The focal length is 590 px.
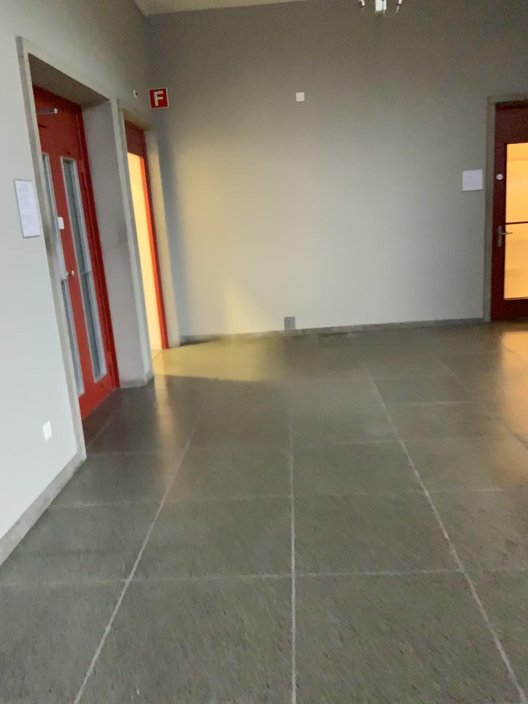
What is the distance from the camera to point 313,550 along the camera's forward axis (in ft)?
8.46

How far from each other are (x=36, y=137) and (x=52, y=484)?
1.91 m

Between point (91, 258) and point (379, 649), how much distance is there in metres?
3.69

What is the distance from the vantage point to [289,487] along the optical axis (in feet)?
10.4

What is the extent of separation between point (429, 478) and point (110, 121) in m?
3.88

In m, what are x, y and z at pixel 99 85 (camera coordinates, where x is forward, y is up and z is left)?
(4.50, 1.98, 1.26)

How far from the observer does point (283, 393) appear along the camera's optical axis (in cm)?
477

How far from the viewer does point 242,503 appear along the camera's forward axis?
3029mm

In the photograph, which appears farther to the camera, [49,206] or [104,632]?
[49,206]

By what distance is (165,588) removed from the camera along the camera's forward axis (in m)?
2.38

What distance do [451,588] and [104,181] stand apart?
411 cm

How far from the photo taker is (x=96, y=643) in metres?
2.09

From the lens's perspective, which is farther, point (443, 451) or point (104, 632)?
point (443, 451)

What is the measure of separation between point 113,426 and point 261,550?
6.54ft

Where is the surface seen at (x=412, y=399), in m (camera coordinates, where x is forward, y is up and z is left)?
(4.41, -0.41, -1.12)

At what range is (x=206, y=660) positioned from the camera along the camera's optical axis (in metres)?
1.98

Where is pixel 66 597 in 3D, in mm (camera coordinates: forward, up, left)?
(2369, -1018, 793)

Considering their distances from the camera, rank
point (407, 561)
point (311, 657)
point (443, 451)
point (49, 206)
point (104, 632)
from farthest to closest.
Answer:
point (49, 206) > point (443, 451) > point (407, 561) > point (104, 632) > point (311, 657)

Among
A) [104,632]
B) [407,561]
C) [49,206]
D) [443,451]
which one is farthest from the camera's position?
[49,206]

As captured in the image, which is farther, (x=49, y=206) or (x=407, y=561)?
(x=49, y=206)

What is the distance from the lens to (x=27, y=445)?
119 inches

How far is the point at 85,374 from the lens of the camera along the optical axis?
4484mm

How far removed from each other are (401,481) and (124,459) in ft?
5.57
